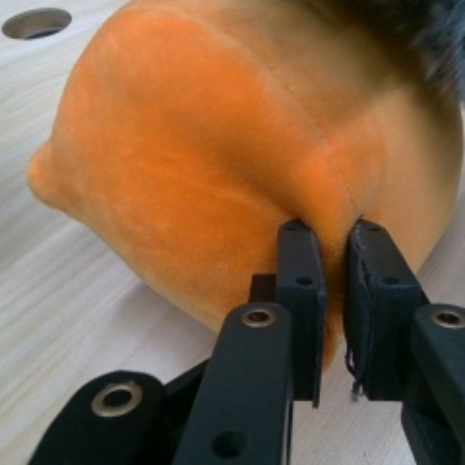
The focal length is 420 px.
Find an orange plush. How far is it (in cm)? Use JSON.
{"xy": [250, 119], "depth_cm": 9.2}
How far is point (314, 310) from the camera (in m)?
0.078
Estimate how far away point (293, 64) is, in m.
0.092
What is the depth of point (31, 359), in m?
0.158
